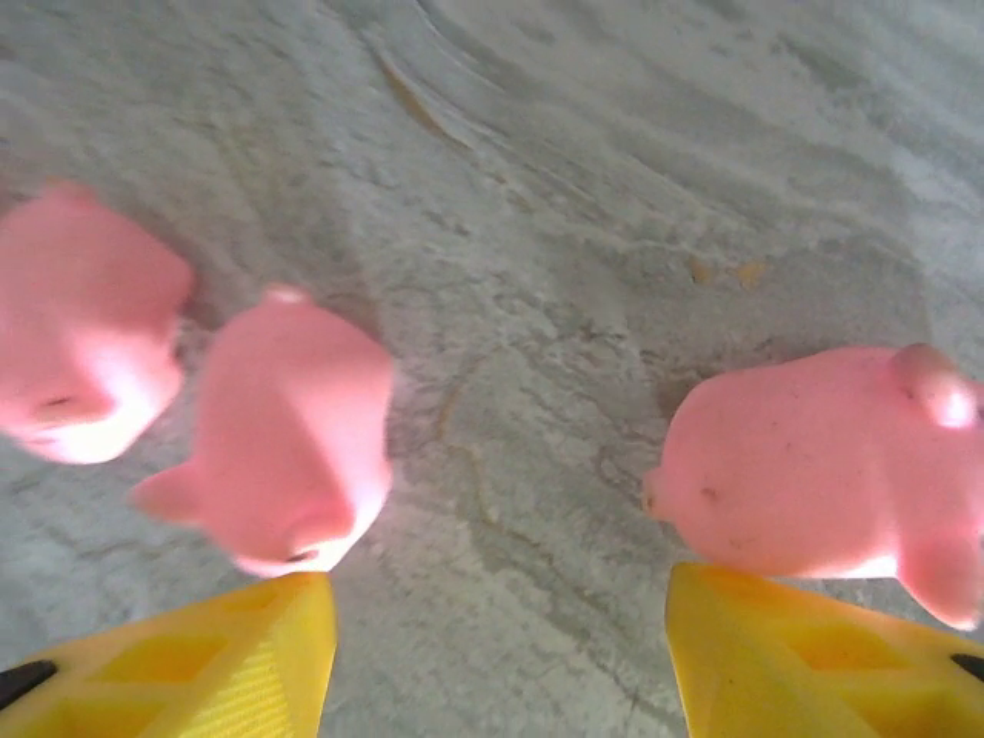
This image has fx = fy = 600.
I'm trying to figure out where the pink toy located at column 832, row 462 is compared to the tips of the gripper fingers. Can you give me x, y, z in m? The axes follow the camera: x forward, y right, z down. (-0.014, 0.044, -0.023)
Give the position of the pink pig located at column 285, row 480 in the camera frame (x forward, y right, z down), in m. (0.088, -0.031, 0.016)
